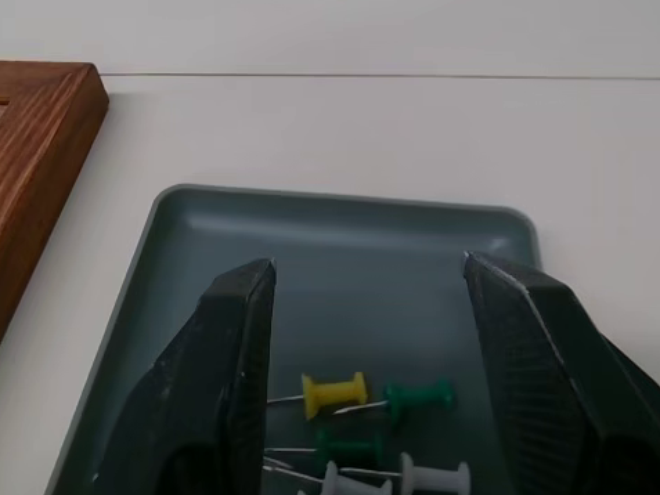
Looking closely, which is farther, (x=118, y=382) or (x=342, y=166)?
(x=342, y=166)

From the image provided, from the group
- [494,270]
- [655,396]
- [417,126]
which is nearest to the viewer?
[655,396]

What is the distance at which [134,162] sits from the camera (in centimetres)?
16.2

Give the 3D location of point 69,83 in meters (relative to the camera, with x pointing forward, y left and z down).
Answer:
(0.157, 0.077, -0.048)

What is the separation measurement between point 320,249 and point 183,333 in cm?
6.5

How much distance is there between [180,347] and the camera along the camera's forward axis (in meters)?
0.073

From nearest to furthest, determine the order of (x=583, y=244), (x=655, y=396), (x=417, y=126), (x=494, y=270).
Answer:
(x=655, y=396) → (x=494, y=270) → (x=583, y=244) → (x=417, y=126)

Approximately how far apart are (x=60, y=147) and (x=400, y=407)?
11.2 cm

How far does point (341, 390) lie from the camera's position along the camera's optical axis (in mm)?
118

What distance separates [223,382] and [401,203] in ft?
0.279

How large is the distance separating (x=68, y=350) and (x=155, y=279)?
0.083ft

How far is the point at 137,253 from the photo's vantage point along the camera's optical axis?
0.419ft

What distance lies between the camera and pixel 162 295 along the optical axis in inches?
5.14

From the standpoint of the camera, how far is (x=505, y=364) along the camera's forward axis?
0.088 meters

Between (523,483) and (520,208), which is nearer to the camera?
(523,483)

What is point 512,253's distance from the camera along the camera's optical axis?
0.447 ft

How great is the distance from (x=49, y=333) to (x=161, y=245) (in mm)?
33

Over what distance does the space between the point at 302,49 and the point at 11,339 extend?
0.444 feet

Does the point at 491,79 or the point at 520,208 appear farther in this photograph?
the point at 491,79

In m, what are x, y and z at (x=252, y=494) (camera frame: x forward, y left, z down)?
(0.075, 0.010, 0.033)

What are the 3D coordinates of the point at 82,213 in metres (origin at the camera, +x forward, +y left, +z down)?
(0.149, 0.069, -0.009)

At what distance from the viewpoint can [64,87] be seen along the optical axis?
155 millimetres

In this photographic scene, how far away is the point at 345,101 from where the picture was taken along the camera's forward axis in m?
0.182
